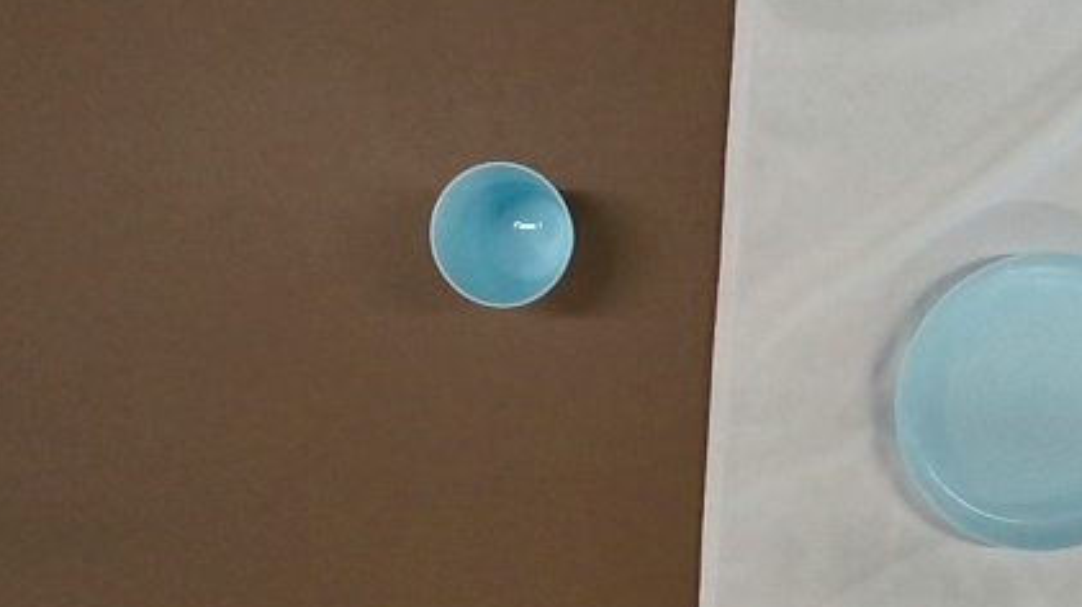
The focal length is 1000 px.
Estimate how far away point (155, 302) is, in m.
0.617
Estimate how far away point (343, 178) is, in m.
0.604
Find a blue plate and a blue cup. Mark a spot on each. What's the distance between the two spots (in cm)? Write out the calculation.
Blue plate: pixel (1044, 402), depth: about 61.4 cm
Blue cup: pixel (502, 237), depth: about 60.7 cm
Offset in the image plane: about 34.8 cm
Depth offset = 61.4 - 60.7 = 0.7 cm
Distance = sqrt(offset in the image plane^2 + depth offset^2) = sqrt(34.8^2 + 0.7^2) = 34.8 cm
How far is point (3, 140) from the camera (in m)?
0.602
